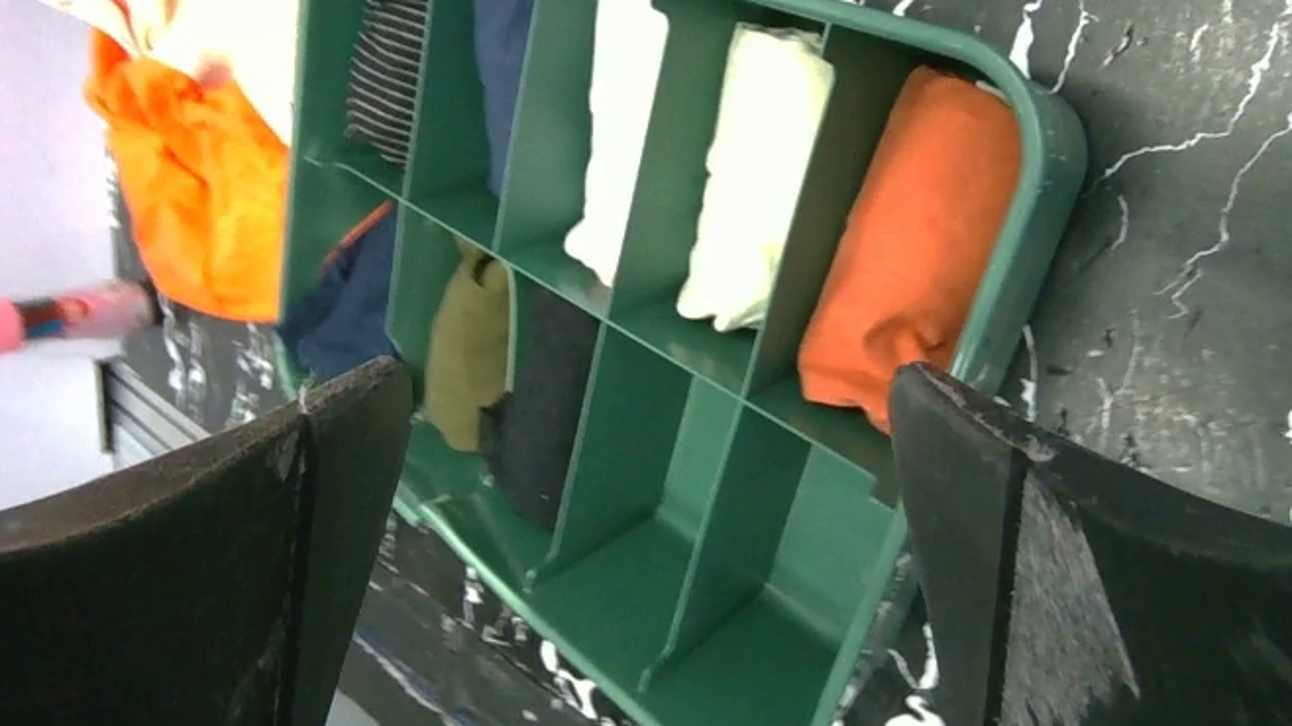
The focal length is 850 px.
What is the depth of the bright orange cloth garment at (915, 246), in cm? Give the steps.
Actual size: about 9.4 cm
Edge pixels: (854, 405), (977, 87)
Size in the image = sqrt((977 - 854)^2 + (405 - 87)^2) = 341 px
Depth = focal length * actual size / size in the image = 850 * 9.4 / 341 = 23.4 cm
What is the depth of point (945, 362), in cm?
23.8
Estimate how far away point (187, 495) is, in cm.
8.5
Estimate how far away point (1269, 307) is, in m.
0.230
